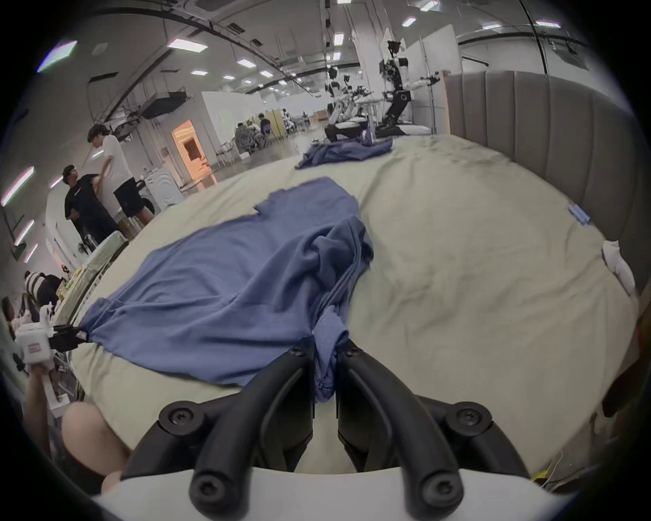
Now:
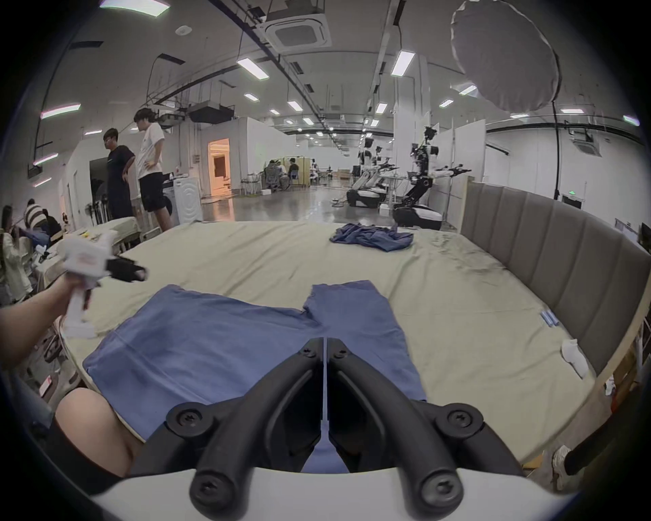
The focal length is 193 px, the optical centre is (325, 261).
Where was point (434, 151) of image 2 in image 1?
[403, 62]
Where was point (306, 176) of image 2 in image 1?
[280, 128]
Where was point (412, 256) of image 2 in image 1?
[393, 158]
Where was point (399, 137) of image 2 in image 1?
[366, 63]
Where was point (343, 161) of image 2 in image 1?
[316, 103]
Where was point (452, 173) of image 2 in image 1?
[429, 82]
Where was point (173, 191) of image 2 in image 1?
[148, 189]
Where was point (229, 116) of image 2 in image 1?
[182, 99]
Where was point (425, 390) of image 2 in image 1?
[431, 327]
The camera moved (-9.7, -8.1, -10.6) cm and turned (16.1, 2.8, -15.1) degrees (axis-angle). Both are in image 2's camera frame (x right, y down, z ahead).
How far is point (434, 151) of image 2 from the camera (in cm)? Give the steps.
In image 1: (403, 62)
Lens distortion: too large to triangulate
Depth ~ 192.3 cm
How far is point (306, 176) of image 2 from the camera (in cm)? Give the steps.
In image 1: (280, 128)
Lens distortion: too large to triangulate
Depth ~ 714.2 cm
